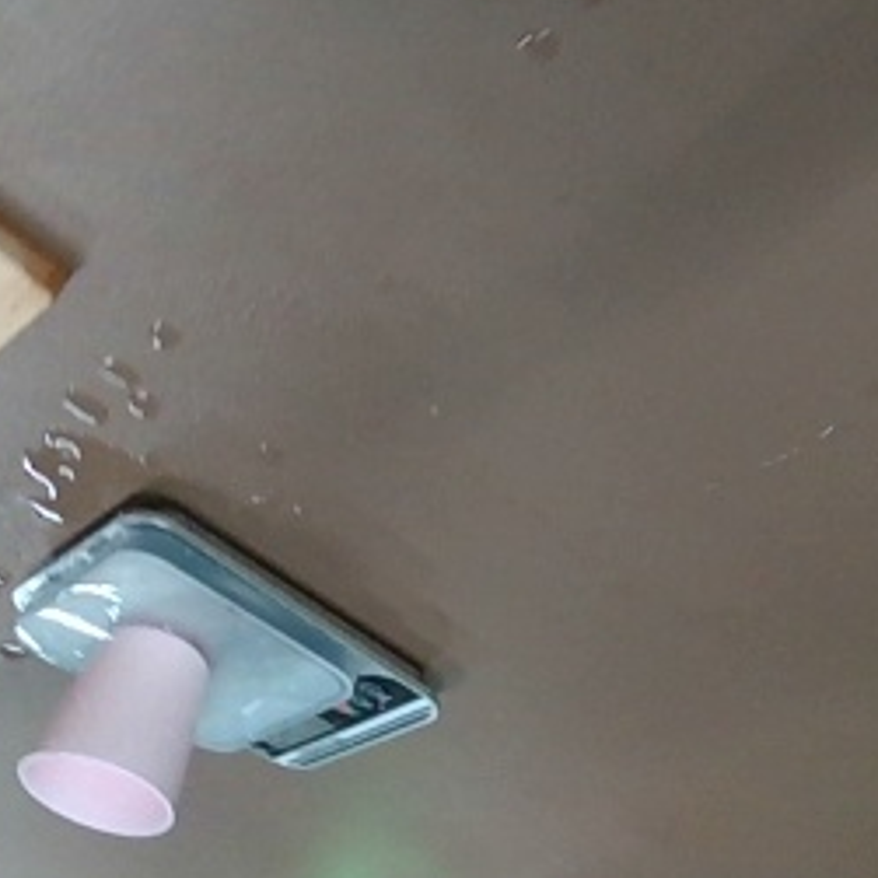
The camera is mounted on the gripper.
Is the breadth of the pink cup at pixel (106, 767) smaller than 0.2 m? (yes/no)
Yes.
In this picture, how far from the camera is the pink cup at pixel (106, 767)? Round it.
0.61 m.
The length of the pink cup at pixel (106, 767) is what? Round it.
0.10 m.
